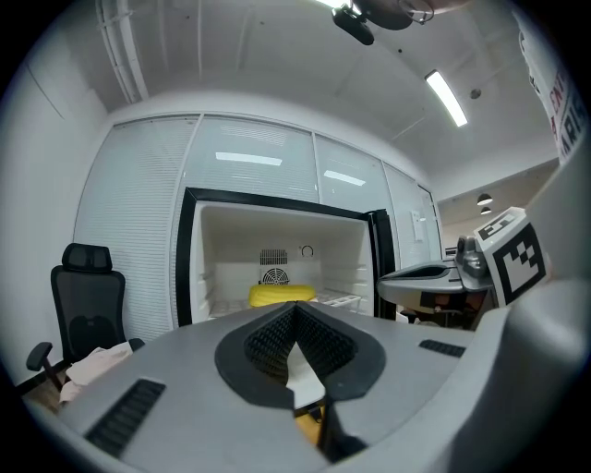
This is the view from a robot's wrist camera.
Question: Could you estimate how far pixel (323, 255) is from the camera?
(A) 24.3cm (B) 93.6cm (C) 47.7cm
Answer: C

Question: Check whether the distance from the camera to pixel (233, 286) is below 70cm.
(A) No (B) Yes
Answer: B

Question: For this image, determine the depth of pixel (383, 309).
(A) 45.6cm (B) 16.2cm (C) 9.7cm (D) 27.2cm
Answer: D

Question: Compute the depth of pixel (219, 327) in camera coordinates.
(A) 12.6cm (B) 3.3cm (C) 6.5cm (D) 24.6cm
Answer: C

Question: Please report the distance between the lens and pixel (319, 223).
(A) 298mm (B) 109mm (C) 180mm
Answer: A

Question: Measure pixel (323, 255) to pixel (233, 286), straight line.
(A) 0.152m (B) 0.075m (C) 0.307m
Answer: C

